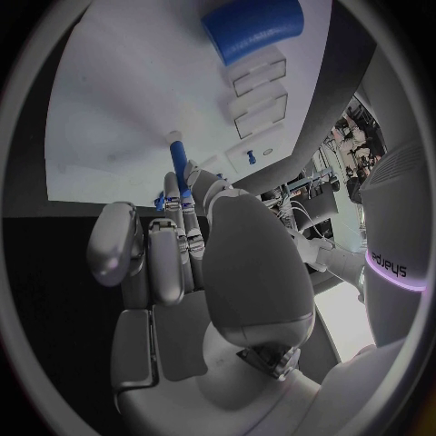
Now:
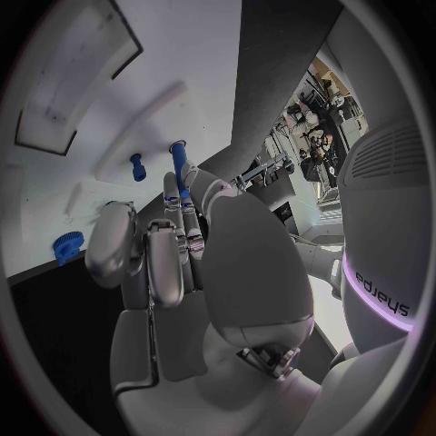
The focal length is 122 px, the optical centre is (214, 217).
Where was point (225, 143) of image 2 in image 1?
[288, 153]
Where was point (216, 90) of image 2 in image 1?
[292, 125]
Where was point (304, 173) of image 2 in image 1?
[350, 192]
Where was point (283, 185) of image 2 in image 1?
[327, 201]
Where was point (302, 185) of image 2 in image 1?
[345, 205]
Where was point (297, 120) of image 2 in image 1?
[344, 135]
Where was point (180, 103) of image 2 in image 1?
[277, 130]
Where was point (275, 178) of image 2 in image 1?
[320, 192]
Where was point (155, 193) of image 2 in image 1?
[236, 179]
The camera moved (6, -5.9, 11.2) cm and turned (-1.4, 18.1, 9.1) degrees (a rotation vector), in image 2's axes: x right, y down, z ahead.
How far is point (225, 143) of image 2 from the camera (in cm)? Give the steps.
Same point in image 1: (288, 153)
Lens distortion: too large to triangulate
Estimated depth ≈ 21.7 cm
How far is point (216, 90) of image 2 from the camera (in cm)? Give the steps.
Same point in image 1: (292, 125)
Lens distortion: too large to triangulate
Estimated depth ≈ 9.6 cm
